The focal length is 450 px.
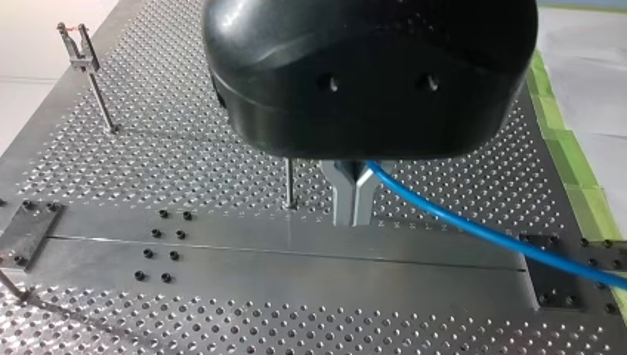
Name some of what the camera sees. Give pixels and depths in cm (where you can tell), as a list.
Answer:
- blue cable (481, 230)
- post (289, 185): 56.5 cm

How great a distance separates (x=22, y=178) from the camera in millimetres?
609

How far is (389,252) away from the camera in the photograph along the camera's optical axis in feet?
1.792

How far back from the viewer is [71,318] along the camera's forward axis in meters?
0.478

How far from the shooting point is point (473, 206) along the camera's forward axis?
1.967 feet

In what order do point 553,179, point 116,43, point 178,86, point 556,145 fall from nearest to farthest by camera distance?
point 553,179 → point 556,145 → point 178,86 → point 116,43

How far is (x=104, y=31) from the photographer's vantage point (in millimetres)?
865

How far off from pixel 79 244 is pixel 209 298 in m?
0.179

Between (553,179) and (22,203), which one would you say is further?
(553,179)

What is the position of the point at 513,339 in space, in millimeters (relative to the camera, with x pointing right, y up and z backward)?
(207, -160, -476)

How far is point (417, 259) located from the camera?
54.1 cm

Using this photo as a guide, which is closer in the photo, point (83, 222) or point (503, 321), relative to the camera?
point (503, 321)

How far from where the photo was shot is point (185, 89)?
2.465ft

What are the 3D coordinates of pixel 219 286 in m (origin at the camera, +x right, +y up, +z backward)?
(-0.110, -0.112, -0.509)

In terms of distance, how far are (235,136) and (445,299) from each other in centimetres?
37.6

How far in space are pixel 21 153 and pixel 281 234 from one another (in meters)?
0.398

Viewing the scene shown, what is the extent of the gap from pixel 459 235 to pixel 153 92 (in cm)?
52.9

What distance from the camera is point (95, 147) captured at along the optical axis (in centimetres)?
65.3
